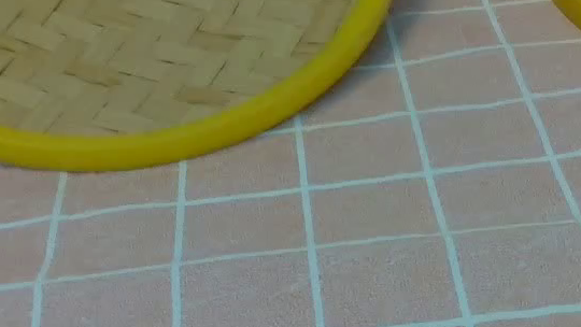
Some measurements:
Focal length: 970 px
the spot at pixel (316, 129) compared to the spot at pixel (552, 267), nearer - The spot at pixel (552, 267).
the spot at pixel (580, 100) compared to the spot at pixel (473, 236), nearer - The spot at pixel (473, 236).
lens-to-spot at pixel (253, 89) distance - 0.40 m.
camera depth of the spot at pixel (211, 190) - 0.37 m.
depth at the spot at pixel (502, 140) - 0.38 m.
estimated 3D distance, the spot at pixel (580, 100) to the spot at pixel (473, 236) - 0.10 m.
